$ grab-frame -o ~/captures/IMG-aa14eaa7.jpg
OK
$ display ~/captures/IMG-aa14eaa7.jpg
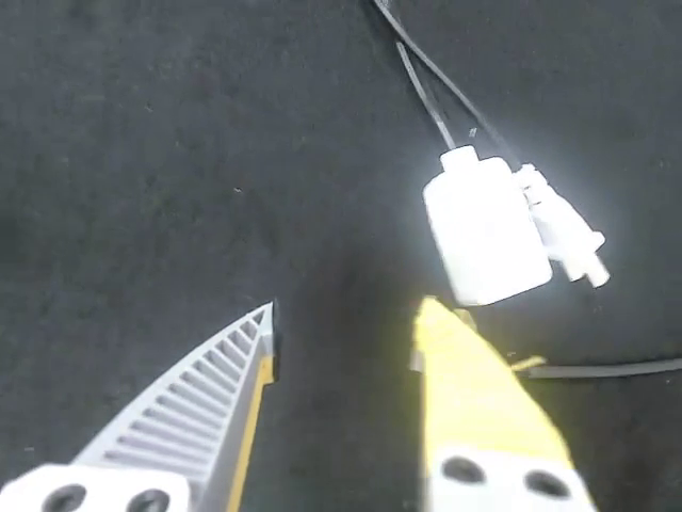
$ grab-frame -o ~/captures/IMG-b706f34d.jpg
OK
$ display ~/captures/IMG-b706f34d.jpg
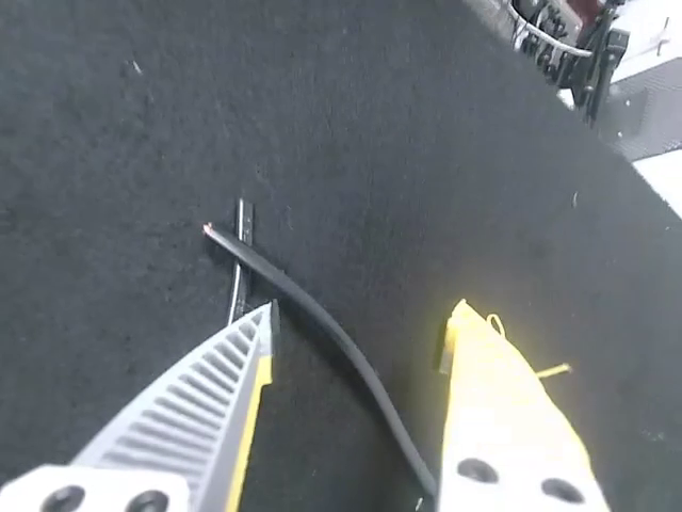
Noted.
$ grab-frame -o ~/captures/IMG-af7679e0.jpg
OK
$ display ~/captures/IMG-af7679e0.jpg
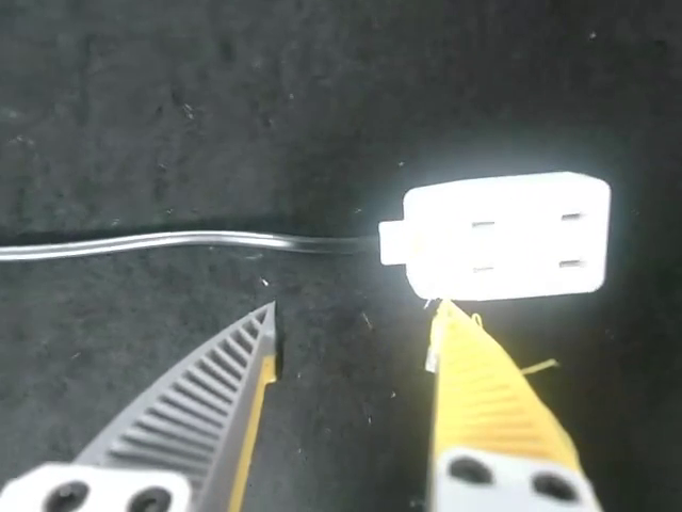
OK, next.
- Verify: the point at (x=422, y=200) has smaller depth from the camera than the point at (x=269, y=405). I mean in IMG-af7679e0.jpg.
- yes
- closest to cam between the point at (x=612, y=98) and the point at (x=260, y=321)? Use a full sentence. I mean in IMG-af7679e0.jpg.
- When the point at (x=612, y=98) and the point at (x=260, y=321) are compared by distance to the camera, the closer is the point at (x=260, y=321).
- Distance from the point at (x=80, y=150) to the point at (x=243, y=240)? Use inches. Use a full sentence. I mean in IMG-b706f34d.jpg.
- The segment joining the point at (x=243, y=240) and the point at (x=80, y=150) has a length of 1.8 inches.
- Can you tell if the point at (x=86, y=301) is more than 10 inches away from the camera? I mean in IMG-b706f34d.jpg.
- no
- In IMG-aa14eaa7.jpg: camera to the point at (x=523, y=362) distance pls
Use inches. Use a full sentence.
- The depth of the point at (x=523, y=362) is 7.4 inches.
